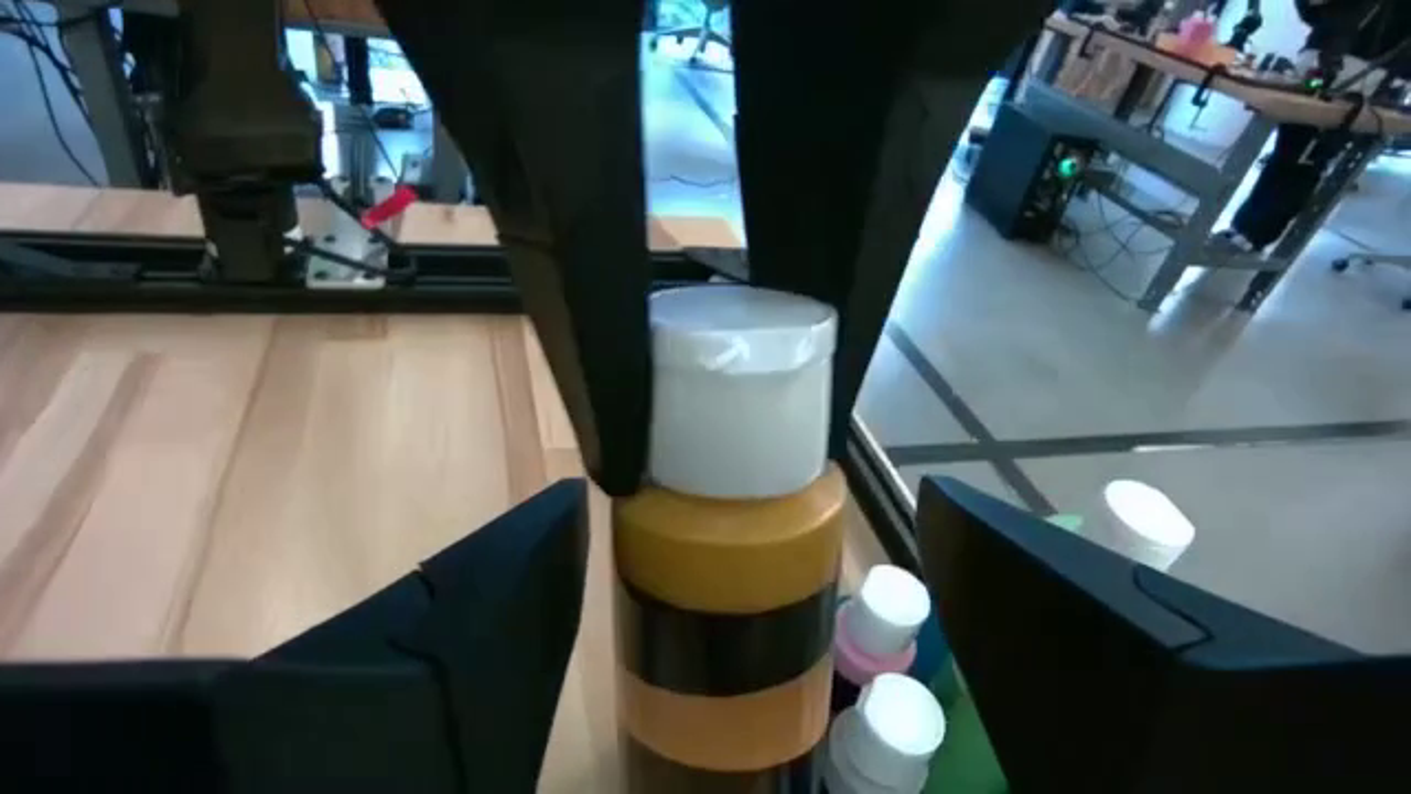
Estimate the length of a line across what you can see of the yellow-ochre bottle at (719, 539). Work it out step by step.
Physical size ~ 3.1 cm
Endpoints: (614, 539), (841, 539)
Size in the image = 841 - 614 = 227 px
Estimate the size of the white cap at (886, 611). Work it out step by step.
Physical size ~ 3.3 cm
Endpoints: (861, 649), (912, 573)
Size in the image = sqrt((912 - 861)**2 + (649 - 573)**2) = 92 px
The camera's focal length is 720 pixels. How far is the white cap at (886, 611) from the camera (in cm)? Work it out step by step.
Distance from the camera = focal length * physical size / size in the image = 720 * 3.3 / 92 = 25.8 cm
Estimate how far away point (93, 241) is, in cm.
49.4
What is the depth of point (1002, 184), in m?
3.198
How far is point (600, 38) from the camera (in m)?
0.070
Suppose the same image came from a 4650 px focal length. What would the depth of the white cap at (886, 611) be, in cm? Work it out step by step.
Distance from the camera = focal length * physical size / size in the image = 4650 * 3.3 / 92 = 166.8 cm
